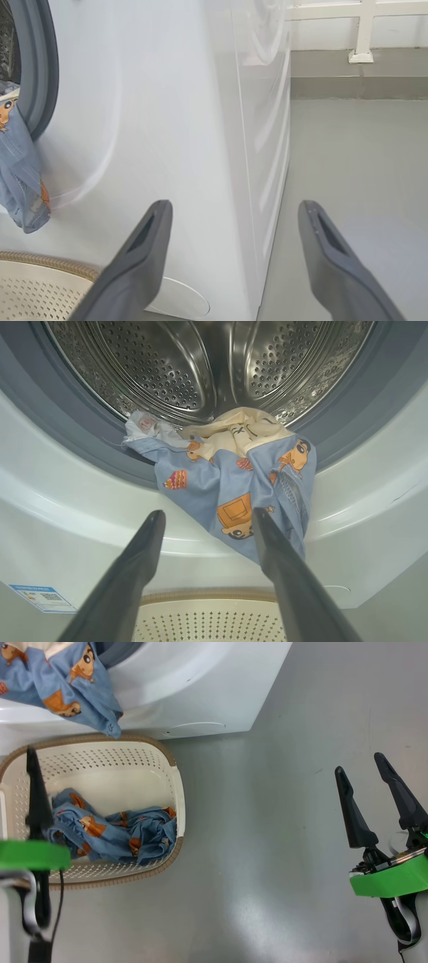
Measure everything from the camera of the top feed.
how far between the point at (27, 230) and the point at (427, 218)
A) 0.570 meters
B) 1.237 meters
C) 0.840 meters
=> A
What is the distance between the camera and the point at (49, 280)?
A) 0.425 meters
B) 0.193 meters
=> A
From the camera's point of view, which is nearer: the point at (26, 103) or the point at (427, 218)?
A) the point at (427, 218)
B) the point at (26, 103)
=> B
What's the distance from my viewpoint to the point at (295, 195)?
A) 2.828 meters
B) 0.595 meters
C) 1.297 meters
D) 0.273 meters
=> B
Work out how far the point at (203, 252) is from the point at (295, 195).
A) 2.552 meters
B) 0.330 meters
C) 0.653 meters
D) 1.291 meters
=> B
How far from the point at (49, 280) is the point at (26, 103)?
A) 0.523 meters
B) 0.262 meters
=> B
